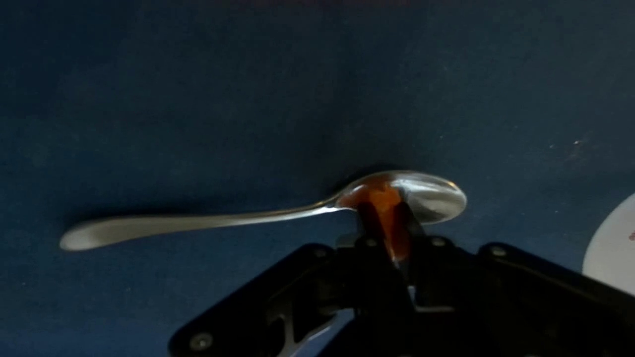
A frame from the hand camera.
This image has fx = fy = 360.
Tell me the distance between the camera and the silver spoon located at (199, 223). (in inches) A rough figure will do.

6

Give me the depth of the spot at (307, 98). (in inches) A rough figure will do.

6

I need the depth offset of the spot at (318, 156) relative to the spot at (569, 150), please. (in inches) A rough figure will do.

-1

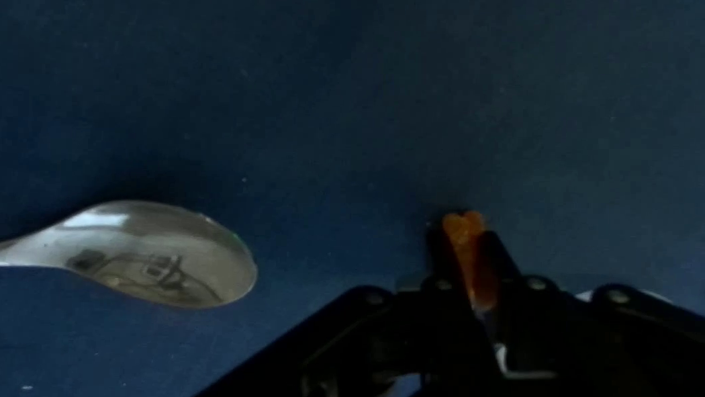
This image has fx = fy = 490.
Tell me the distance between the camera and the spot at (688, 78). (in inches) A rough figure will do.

6

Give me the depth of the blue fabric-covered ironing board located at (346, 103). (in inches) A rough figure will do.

5

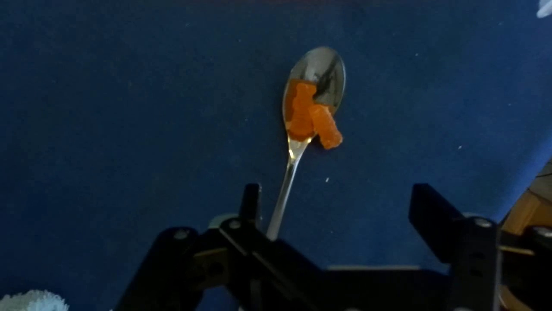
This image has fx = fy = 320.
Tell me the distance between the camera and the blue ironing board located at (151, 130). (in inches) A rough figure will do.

7

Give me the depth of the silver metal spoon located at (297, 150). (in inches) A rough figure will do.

8

